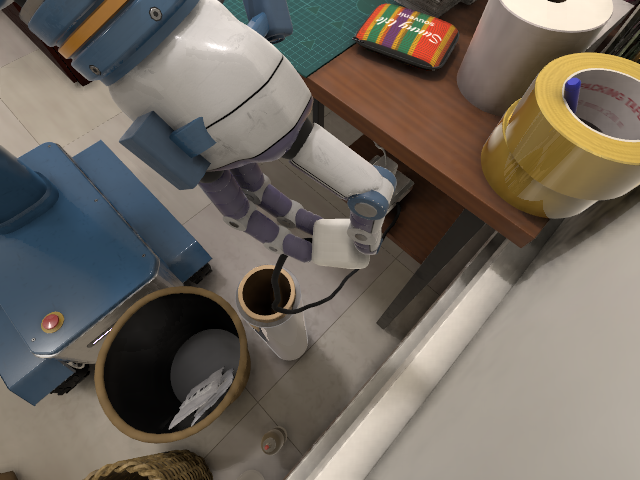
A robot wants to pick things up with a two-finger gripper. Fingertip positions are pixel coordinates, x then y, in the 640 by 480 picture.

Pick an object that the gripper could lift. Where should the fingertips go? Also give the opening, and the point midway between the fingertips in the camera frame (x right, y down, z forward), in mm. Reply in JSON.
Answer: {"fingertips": [[259, 432], [280, 456]], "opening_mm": 65, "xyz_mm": [-107, 436, 725]}

